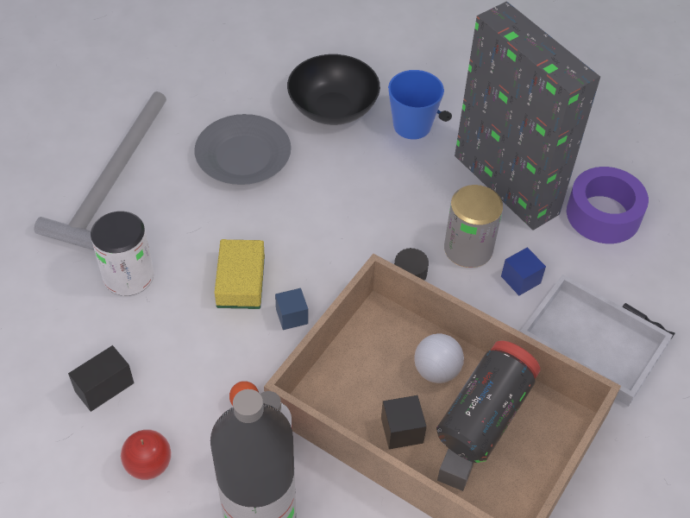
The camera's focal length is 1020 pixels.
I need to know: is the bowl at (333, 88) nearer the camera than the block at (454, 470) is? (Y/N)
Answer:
N.
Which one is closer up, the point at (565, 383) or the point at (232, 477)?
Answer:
The point at (232, 477).
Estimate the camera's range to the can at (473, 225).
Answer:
Approx. 4.7 ft.
